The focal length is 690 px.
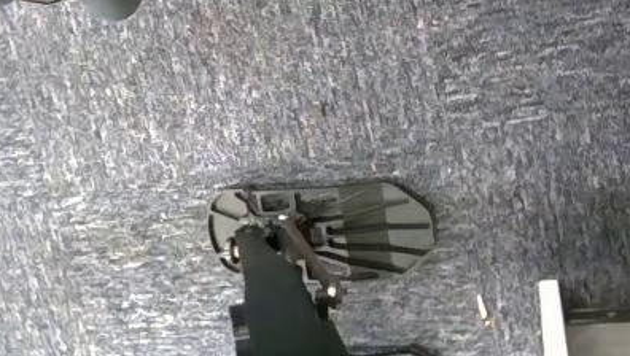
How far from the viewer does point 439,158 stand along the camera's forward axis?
685 mm

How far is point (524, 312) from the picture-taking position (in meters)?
0.703

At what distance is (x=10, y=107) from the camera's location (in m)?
0.836

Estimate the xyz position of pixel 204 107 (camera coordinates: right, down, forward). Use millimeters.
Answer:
(-124, -79, 750)

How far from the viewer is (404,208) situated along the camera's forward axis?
70.2cm

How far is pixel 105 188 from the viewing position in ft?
2.700

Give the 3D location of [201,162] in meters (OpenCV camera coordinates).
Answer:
(-0.130, -0.017, 0.770)

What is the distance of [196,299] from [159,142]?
0.197m

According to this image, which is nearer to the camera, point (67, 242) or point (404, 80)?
point (404, 80)

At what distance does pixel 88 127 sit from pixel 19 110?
10.7 centimetres

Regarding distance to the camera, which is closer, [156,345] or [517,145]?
[517,145]

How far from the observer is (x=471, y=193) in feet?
2.249

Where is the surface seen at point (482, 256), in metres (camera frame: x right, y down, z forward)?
(0.160, 0.076, 0.701)

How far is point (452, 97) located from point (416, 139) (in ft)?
0.174

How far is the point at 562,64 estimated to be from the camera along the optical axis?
0.630 meters

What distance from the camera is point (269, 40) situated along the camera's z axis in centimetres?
70.5

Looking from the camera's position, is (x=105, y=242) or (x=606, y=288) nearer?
(x=606, y=288)

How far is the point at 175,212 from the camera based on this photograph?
0.801m

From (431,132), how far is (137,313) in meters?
0.440

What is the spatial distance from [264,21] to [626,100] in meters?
0.338

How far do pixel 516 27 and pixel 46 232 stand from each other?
619 millimetres
